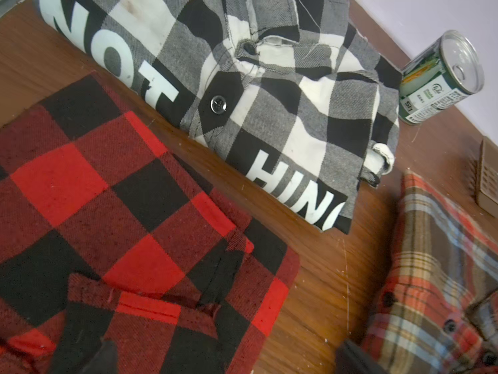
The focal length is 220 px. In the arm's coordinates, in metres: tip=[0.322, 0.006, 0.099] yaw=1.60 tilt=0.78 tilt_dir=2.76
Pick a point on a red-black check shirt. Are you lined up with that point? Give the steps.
Red-black check shirt: at (74, 242)
Going straight down, the gripper lands at: (192, 308)
Error right in the image ≈ -0.071 m
Error up in the image ≈ 0.038 m
Image right, in the arm's axes = (cos(yaw), sin(yaw)) = (cos(1.60), sin(1.60)) = (-0.029, 1.000)
Image up, in the arm's axes = (-sin(yaw), cos(yaw)) = (-1.000, -0.029)
Move = error right × image right + error up × image up = -0.071 × (-0.029, 1.000) + 0.038 × (-1.000, -0.029) = (-0.036, -0.072) m
Target = tip + move = (0.322, 0.006) + (-0.036, -0.072) = (0.286, -0.066) m
Distance to move = √((-0.036)² + (-0.072)²) = 0.080 m
Lined up (within 0.02 m)? 0.080 ≥ 0.02, so no
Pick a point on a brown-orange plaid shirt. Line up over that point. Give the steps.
Brown-orange plaid shirt: at (455, 323)
Going straight down, the gripper lands at: (192, 308)
Error right in the image ≈ 0.246 m
Error up in the image ≈ -0.026 m
Image right, in the arm's axes = (cos(yaw), sin(yaw)) = (cos(1.60), sin(1.60)) = (-0.029, 1.000)
Image up, in the arm's axes = (-sin(yaw), cos(yaw)) = (-1.000, -0.029)
Move = error right × image right + error up × image up = 0.246 × (-0.029, 1.000) + (-0.026) × (-1.000, -0.029) = (0.019, 0.247) m
Target = tip + move = (0.322, 0.006) + (0.019, 0.247) = (0.341, 0.253) m
Distance to move = √(0.019² + 0.247²) = 0.248 m
Lined up to begin with (within 0.02 m)? 0.248 ≥ 0.02, so no
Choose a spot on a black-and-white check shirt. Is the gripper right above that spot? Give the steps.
Black-and-white check shirt: at (264, 75)
Going straight down, the gripper lands at: (192, 308)
Error right in the image ≈ 0.051 m
Error up in the image ≈ 0.166 m
Image right, in the arm's axes = (cos(yaw), sin(yaw)) = (cos(1.60), sin(1.60)) = (-0.029, 1.000)
Image up, in the arm's axes = (-sin(yaw), cos(yaw)) = (-1.000, -0.029)
Move = error right × image right + error up × image up = 0.051 × (-0.029, 1.000) + 0.166 × (-1.000, -0.029) = (-0.167, 0.046) m
Target = tip + move = (0.322, 0.006) + (-0.167, 0.046) = (0.155, 0.052) m
Distance to move = √((-0.167)² + 0.046²) = 0.173 m
Lined up (within 0.02 m)? 0.173 ≥ 0.02, so no
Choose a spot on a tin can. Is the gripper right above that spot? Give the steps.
Tin can: at (444, 74)
Going straight down, the gripper lands at: (192, 308)
Error right in the image ≈ 0.253 m
Error up in the image ≈ 0.208 m
Image right, in the arm's axes = (cos(yaw), sin(yaw)) = (cos(1.60), sin(1.60)) = (-0.029, 1.000)
Image up, in the arm's axes = (-sin(yaw), cos(yaw)) = (-1.000, -0.029)
Move = error right × image right + error up × image up = 0.253 × (-0.029, 1.000) + 0.208 × (-1.000, -0.029) = (-0.215, 0.247) m
Target = tip + move = (0.322, 0.006) + (-0.215, 0.247) = (0.107, 0.253) m
Distance to move = √((-0.215)² + 0.247²) = 0.327 m
Lined up (within 0.02 m)? 0.327 ≥ 0.02, so no
